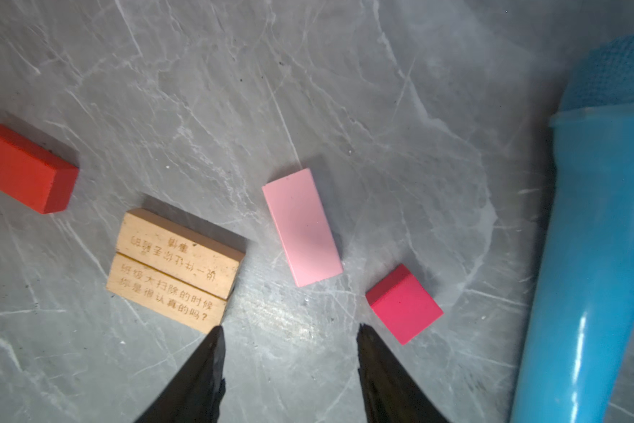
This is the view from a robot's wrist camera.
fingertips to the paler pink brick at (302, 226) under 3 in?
Yes.
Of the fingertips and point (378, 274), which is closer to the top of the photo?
Point (378, 274).
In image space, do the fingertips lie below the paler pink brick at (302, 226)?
Yes.
